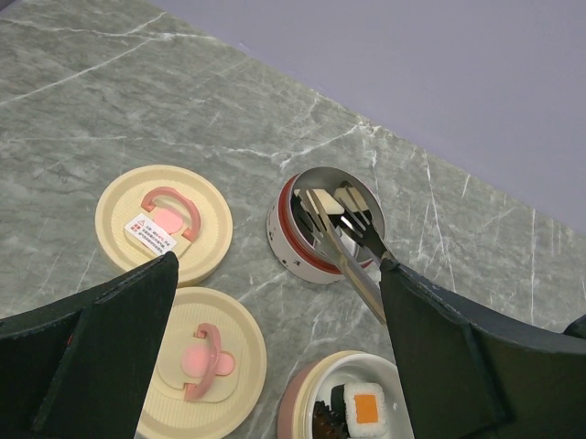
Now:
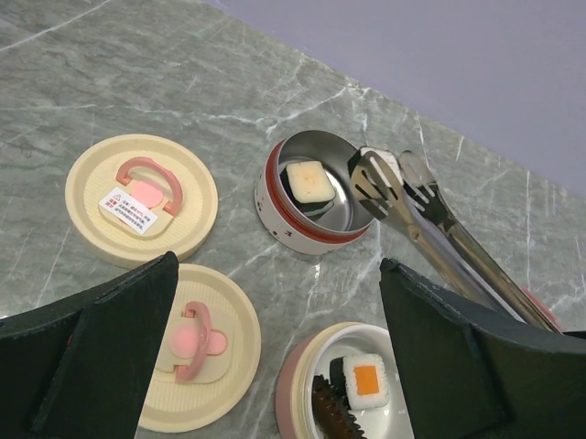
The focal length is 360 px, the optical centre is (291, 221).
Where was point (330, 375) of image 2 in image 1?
[332, 401]
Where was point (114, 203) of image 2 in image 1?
[138, 228]
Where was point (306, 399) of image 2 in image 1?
[307, 423]
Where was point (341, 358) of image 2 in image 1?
[342, 386]
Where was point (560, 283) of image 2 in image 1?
[565, 322]
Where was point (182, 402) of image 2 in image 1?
[189, 420]
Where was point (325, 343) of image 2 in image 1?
[327, 369]
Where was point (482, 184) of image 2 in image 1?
[488, 221]
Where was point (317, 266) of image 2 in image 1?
[323, 295]
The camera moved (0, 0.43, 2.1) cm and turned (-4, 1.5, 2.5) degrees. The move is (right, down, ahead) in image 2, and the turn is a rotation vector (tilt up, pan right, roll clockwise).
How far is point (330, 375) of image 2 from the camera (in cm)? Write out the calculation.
Match in image 1: (332, 401)
Lens distortion: small
With the camera's turn undone = (332, 401) rotated by (4, -1.5, -2.5) degrees = (328, 368)
Shift in y = 368 - 375 = -7 px, too small to triangulate
Estimated depth ≈ 28.8 cm
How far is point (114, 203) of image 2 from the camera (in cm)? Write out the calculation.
Match in image 1: (138, 228)
Lens distortion: small
With the camera's turn undone = (138, 228) rotated by (4, -1.5, -2.5) degrees = (127, 210)
Shift in x = 127 - 114 = 13 px
Pixels from centre = 127 - 291 = -164 px
Depth = (focal length * move right - pixels from centre * move ahead) / shift = (360 * 0 - (-164) * 2.1) / 13 = (0 - (-344.4)) / 13 = 344.4 / 13 = 26.5 cm
